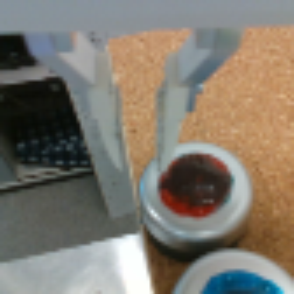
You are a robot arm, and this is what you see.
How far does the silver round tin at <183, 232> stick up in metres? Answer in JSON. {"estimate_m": 0.040}
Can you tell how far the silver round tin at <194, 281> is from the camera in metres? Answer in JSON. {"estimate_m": 0.182}
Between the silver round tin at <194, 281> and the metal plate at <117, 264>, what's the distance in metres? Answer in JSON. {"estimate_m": 0.500}
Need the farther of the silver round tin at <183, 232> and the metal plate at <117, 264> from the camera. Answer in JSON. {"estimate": "metal plate"}
